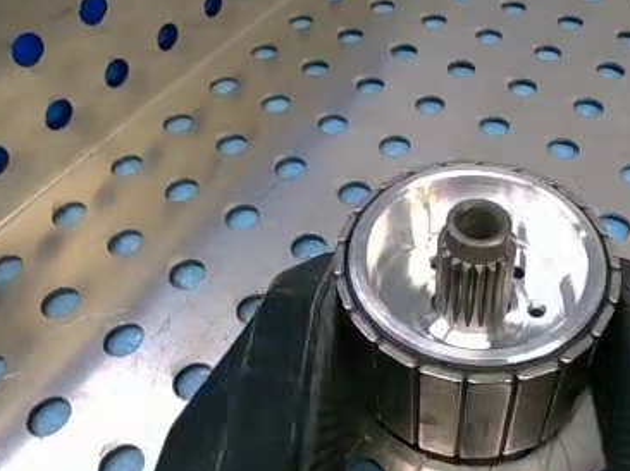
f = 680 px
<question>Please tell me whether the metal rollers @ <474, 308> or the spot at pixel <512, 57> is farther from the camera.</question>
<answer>the spot at pixel <512, 57></answer>
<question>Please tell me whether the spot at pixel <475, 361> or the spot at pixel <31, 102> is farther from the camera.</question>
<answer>the spot at pixel <31, 102></answer>
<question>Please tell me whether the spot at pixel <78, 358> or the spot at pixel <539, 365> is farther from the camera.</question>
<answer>the spot at pixel <78, 358></answer>
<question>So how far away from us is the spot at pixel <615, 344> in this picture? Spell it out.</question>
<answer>eight centimetres</answer>
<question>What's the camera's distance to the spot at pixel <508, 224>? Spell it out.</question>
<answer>eight centimetres</answer>
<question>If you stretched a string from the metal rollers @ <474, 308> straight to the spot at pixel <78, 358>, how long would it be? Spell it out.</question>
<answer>seven centimetres</answer>
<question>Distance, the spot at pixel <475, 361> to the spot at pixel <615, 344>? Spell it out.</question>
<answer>two centimetres</answer>
